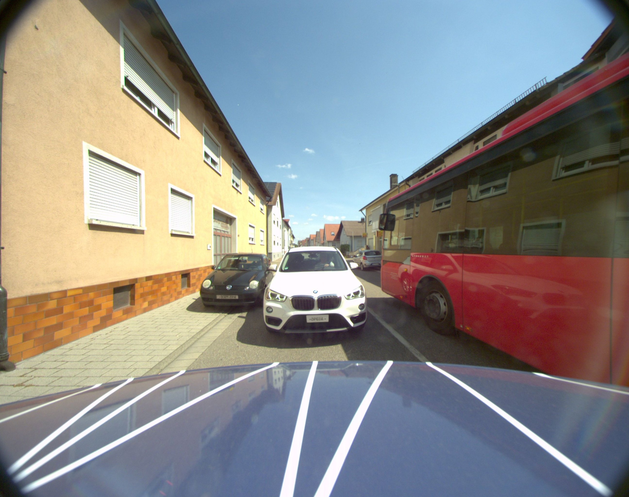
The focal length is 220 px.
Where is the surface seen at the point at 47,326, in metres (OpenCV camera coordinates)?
(-3.93, 1.11, 3.24)

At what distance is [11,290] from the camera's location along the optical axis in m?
2.91

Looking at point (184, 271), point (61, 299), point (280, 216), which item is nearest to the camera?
point (61, 299)

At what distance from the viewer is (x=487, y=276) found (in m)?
2.77

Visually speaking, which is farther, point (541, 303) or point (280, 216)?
point (280, 216)

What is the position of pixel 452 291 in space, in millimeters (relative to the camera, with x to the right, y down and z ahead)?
(2081, 620, 3368)

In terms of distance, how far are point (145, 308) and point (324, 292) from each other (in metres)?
4.51

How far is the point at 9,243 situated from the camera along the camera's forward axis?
2.90 metres

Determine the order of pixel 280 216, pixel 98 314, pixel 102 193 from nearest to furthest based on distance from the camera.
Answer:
pixel 98 314 → pixel 102 193 → pixel 280 216

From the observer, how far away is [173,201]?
21.9ft

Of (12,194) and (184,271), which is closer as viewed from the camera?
(12,194)

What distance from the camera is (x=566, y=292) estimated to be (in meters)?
1.94

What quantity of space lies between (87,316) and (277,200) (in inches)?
1177

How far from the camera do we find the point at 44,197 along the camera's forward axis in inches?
129

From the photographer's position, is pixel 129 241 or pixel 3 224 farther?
pixel 129 241

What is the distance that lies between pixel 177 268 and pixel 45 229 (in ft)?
11.6

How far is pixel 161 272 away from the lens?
598cm

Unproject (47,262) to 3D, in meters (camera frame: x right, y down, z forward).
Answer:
(-4.02, 0.18, 3.31)

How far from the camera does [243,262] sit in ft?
22.1

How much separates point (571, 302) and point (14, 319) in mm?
6180

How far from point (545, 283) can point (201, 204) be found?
29.9 feet

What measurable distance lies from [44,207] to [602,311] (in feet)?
21.4

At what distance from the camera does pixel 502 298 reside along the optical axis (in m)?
2.54
